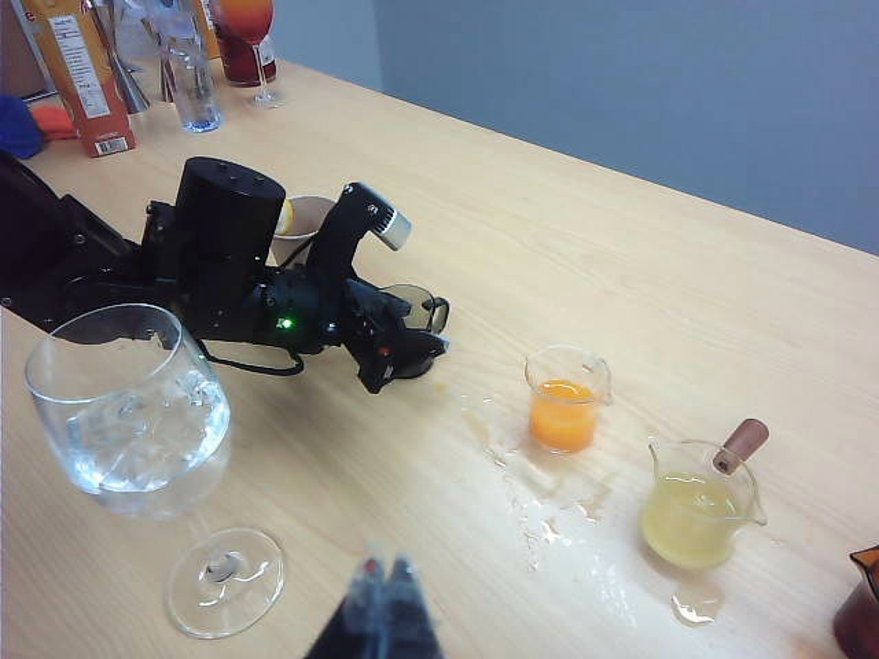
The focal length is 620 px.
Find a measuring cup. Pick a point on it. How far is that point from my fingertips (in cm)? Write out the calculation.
Where the fingertips would meet: at (389, 570), depth ≈ 9.6 cm
Measuring cup: at (697, 507), depth ≈ 40.9 cm
Ahead = object depth - fingertip depth = 40.9 - 9.6 = 31.3 cm
Right of the fingertips ≈ 17.2 cm
Down from the fingertips ≈ 8.0 cm
Straight-line distance = √(ahead² + right² + down²) = √(31.3² + 17.2² + 8.0²) = 36.6 cm
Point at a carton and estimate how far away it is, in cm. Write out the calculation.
Position in the image: (65, 33)
Edge pixels: (55, 83), (107, 62)
Span in pixels = √((107 - 55)² + (83 - 62)²) = 56 px
True span ≈ 7.1 cm
Distance from the camera = focal length · true span / span in pixels = 620 · 7.1 / 56 = 78.6 cm
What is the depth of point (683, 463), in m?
0.46
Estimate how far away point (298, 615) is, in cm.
38.3
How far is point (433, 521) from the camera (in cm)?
42.9
